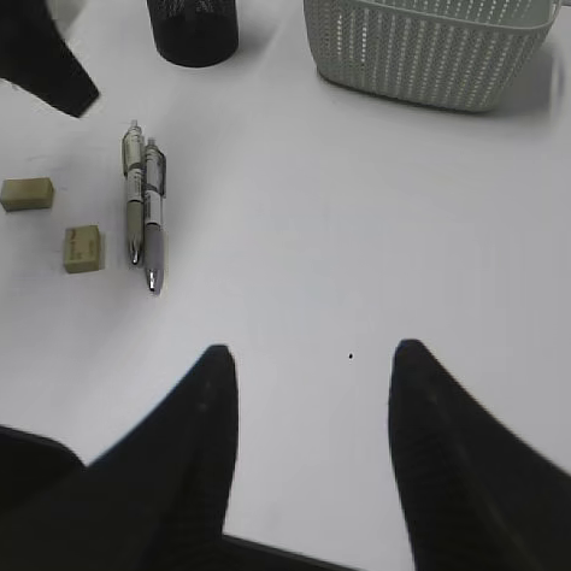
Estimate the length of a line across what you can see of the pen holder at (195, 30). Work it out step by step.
True span ≈ 7.1 cm
Edge pixels: (153, 33), (237, 33)
Apparent span = 237 − 153 = 84 px
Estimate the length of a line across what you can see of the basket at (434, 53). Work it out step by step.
True span ≈ 17.3 cm
Edge pixels: (313, 56), (530, 56)
Apparent span = 530 − 313 = 217 px
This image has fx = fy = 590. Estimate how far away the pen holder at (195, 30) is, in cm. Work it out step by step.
Distance = focal length × true span / apparent span = 590 × 7.1 / 84 = 49.9 cm
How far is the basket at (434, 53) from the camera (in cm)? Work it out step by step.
Distance = focal length × true span / apparent span = 590 × 17.3 / 217 = 47.0 cm
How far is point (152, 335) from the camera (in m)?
0.36
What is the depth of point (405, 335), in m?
0.37
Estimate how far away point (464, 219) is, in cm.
42.7
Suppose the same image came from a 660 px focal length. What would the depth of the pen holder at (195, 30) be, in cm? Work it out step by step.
Distance = focal length × true span / apparent span = 660 × 7.1 / 84 = 55.8 cm
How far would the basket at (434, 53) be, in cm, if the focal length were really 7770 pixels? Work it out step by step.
Distance = focal length × true span / apparent span = 7770 × 17.3 / 217 = 619.5 cm
